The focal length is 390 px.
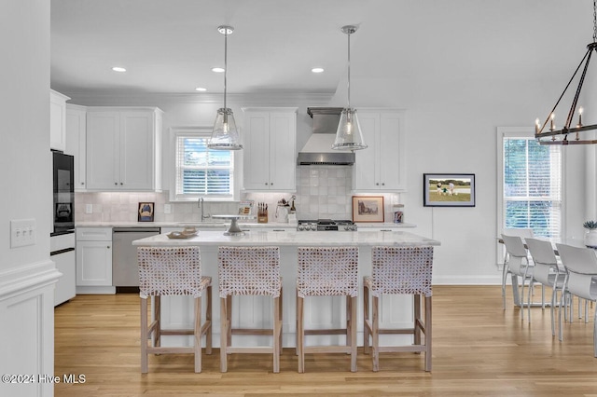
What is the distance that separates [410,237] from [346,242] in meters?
0.74

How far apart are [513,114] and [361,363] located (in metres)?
4.68

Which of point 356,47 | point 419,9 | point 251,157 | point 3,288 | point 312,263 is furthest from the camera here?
point 251,157

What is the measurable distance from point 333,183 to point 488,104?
8.53 ft

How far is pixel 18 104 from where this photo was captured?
1678mm

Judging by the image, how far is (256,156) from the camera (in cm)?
553

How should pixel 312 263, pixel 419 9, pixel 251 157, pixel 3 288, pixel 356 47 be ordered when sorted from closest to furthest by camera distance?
1. pixel 3 288
2. pixel 312 263
3. pixel 419 9
4. pixel 356 47
5. pixel 251 157

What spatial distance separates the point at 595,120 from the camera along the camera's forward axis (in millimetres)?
5613

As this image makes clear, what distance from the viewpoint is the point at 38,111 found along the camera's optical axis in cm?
180

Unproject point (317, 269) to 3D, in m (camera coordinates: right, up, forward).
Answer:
(0.14, -0.52, 2.87)

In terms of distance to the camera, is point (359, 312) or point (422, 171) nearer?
point (359, 312)

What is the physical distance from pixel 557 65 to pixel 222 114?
4863 millimetres

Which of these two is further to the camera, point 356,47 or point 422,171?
point 422,171

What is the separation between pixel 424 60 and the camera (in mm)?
5113

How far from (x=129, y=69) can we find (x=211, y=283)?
115 inches

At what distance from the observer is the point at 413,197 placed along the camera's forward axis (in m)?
5.90

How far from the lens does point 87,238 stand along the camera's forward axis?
5.17 metres

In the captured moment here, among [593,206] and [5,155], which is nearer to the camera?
[5,155]

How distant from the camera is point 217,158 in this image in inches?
231

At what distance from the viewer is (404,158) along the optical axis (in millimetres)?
5609

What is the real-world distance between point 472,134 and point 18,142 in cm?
573

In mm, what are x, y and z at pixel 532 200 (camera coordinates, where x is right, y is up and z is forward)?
(3527, -35, 5918)

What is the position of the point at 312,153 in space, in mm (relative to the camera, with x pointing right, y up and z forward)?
(185, 619, 5363)
